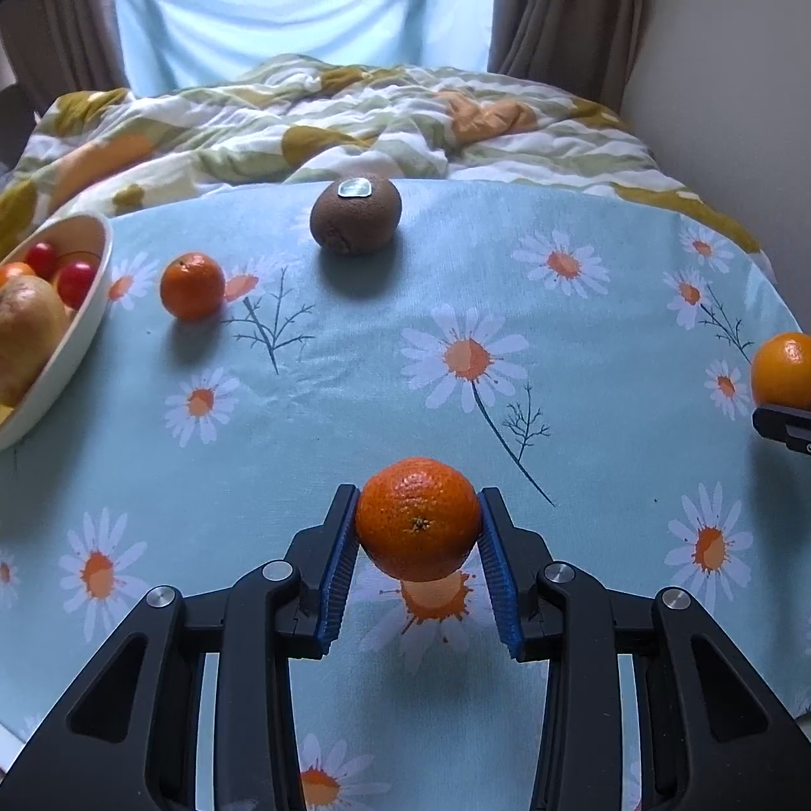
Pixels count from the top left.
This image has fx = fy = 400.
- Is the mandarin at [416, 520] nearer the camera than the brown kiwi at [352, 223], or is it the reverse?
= mandarin
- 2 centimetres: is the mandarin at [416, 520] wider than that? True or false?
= True
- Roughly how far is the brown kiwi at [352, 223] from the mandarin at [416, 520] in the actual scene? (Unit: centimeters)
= 15.8
